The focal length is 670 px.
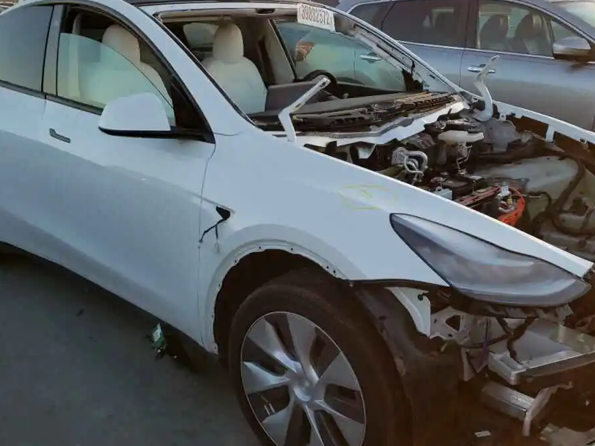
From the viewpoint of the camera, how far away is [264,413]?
8.20ft

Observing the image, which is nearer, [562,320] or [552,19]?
[562,320]

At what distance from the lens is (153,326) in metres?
3.13

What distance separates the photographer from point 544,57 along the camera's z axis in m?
5.76

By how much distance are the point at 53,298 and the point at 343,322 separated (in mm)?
2471

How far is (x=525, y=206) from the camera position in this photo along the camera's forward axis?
3.05 meters

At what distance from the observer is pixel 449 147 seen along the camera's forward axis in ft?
9.90

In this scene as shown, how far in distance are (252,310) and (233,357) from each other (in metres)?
0.26

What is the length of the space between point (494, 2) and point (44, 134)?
171 inches

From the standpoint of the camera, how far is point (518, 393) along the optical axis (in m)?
2.00

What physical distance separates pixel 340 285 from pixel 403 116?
1.29 m

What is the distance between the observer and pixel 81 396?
9.97 feet

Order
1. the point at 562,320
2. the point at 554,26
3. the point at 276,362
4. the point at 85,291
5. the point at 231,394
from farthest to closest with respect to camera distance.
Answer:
1. the point at 554,26
2. the point at 85,291
3. the point at 231,394
4. the point at 276,362
5. the point at 562,320

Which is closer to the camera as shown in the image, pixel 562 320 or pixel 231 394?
pixel 562 320

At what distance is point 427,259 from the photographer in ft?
6.43

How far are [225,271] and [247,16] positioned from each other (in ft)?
5.28

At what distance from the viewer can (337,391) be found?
2.21 metres

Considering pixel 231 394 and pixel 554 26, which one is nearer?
pixel 231 394

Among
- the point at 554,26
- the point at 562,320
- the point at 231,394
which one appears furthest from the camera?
the point at 554,26

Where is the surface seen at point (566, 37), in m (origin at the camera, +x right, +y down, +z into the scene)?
(2.26, -1.56, 5.54)

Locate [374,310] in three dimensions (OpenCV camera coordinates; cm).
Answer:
(24, 27, 205)

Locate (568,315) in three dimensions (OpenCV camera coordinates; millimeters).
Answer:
(828, 283, 2003)

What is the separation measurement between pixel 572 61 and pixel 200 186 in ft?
13.8
